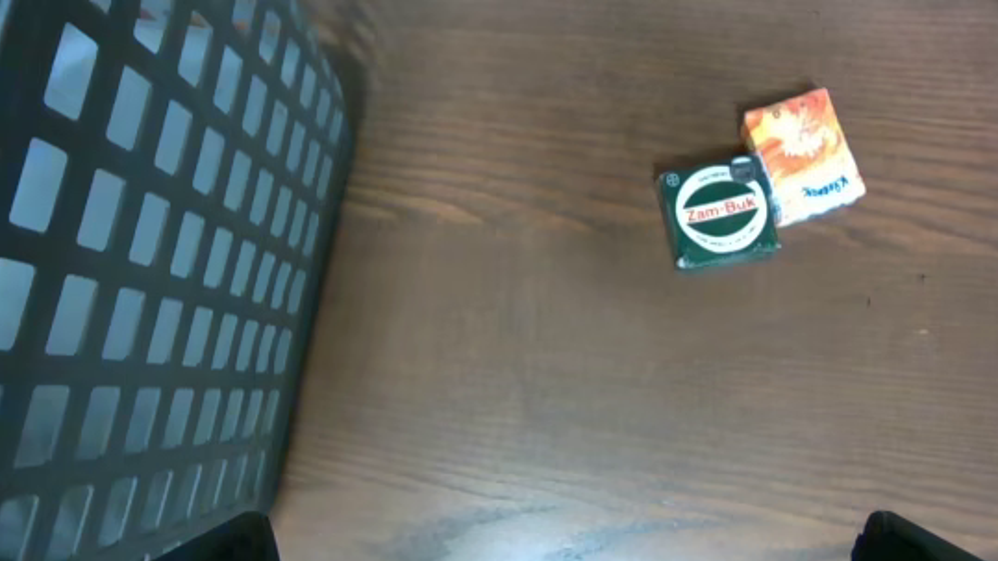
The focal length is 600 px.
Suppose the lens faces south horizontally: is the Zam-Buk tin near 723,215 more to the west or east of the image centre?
west
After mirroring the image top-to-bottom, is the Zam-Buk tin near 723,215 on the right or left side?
right
